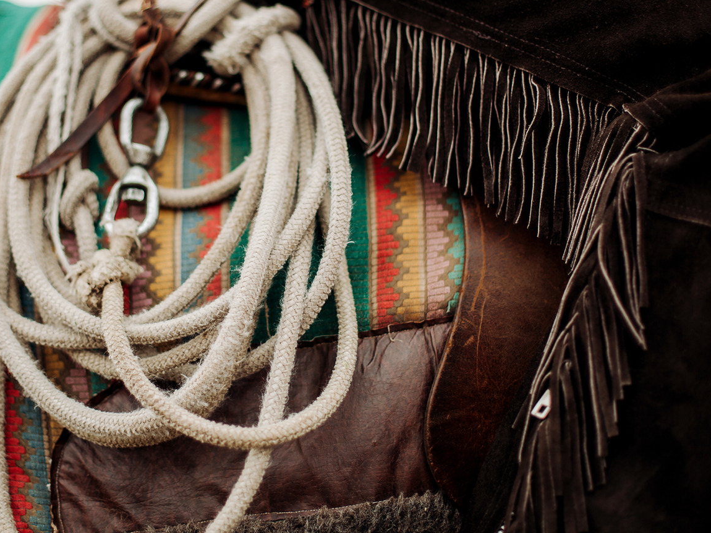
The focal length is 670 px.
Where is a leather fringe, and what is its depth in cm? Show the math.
Position in the image: (462, 117)
Opposite edges: (306, 23), (585, 185)
Span in pixels = sqrt((585 - 306)^2 + (185 - 23)^2) = 323 px
Physical span ≈ 18.2 cm
Depth = focal length * physical span / span in pixels = 670 * 18.2 / 323 = 37.8 cm
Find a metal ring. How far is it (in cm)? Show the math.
Position in the image: (149, 200)
Opposite edges: (109, 235), (148, 172)
Span in pixels = sqrt((148 - 109)^2 + (235 - 172)^2) = 74 px
Physical span ≈ 4.4 cm
Depth = focal length * physical span / span in pixels = 670 * 4.4 / 74 = 39.8 cm
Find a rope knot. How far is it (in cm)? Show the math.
Position in the image: (249, 36)
Opposite edges: (209, 65), (291, 8)
Span in pixels = sqrt((291 - 209)^2 + (65 - 8)^2) = 100 px
Physical span ≈ 6.0 cm
Depth = focal length * physical span / span in pixels = 670 * 6.0 / 100 = 40.2 cm
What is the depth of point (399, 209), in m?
0.387
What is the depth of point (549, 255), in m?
0.375
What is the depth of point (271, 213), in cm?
34.5
